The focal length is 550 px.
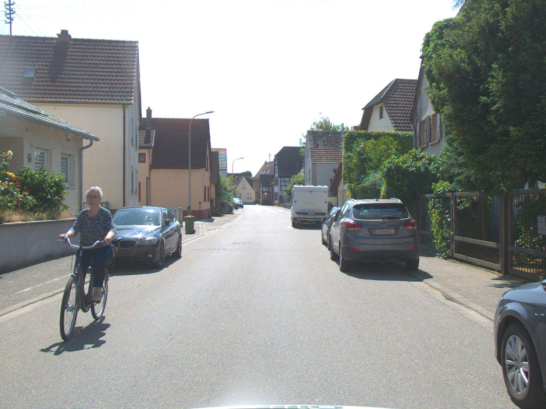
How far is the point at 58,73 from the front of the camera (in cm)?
3038

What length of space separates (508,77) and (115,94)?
2413 cm

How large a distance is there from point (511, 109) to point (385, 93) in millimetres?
29162

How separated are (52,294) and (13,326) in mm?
2747

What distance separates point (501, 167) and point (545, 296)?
7.17 m

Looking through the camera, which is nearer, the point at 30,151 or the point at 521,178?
the point at 521,178

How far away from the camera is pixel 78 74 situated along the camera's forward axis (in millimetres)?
30519

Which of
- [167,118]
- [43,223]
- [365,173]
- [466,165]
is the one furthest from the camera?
[167,118]

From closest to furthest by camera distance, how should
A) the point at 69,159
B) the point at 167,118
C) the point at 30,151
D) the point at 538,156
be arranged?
the point at 538,156, the point at 30,151, the point at 69,159, the point at 167,118

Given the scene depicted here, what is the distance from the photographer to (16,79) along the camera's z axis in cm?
2962

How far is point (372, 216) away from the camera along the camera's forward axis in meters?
12.4

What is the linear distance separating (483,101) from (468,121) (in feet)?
1.77

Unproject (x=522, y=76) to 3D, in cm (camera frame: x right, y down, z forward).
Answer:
(429, -209, 950)

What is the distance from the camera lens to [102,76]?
3072cm

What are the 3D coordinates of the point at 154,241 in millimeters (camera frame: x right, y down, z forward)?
(-2936, 860, 13590)

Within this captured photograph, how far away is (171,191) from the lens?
48978mm

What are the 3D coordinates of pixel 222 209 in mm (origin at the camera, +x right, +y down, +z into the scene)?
(-6225, 547, 68079)

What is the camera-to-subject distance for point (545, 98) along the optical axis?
364 inches

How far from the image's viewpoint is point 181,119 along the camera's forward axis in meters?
52.1

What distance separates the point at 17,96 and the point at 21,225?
1211 centimetres

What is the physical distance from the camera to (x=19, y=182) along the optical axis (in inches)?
604

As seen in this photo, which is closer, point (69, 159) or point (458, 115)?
point (458, 115)
